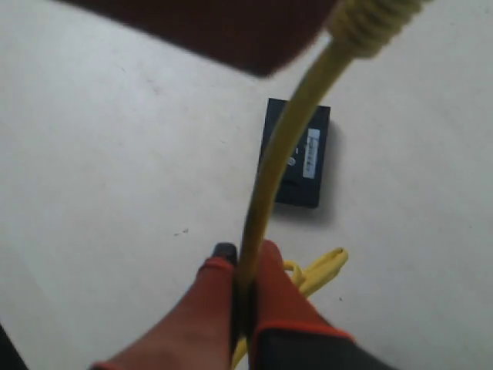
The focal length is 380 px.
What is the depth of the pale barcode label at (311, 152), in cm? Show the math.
True span ≈ 4.0 cm
Endpoints: (308, 177), (314, 129)
Span in pixels = √((314 - 308)² + (177 - 129)²) = 48 px
Distance from the camera = focal length × true span / span in pixels = 380 × 4.0 / 48 = 31.7 cm
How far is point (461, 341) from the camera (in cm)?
30.0
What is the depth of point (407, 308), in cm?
30.6
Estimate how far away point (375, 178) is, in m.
0.323
